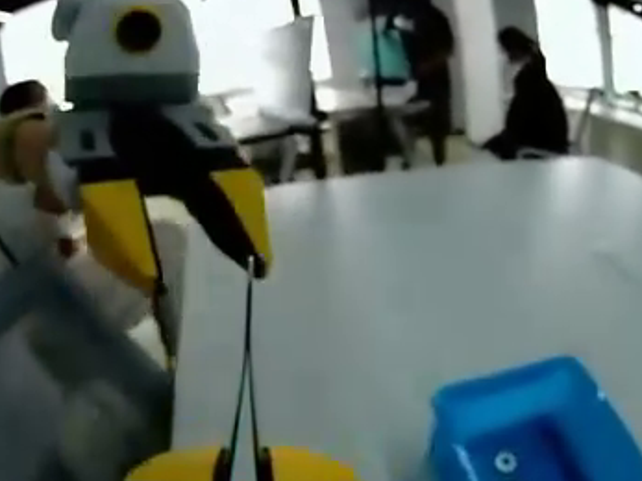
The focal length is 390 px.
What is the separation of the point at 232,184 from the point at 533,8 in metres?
4.555

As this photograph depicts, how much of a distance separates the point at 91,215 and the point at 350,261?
0.380 metres

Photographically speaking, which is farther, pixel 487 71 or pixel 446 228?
pixel 487 71

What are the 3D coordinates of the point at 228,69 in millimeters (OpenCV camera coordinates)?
(-913, -1833, 3802)

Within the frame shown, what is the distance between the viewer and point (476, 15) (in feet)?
11.135

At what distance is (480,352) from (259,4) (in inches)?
164.99

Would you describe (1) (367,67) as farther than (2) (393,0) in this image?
Yes

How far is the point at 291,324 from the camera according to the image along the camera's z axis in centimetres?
38.0

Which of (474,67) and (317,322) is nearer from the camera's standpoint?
(317,322)

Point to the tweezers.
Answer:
[248,356]

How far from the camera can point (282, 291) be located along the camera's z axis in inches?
17.22

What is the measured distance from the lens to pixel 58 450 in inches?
7.18

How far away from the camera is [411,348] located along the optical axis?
0.340 meters

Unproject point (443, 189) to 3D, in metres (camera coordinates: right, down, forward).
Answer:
(0.238, -0.097, 0.727)

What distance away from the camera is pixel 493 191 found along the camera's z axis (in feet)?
2.345

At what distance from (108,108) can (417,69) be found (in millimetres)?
2042

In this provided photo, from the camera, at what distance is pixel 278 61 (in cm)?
91.3

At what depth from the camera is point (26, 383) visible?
186 mm
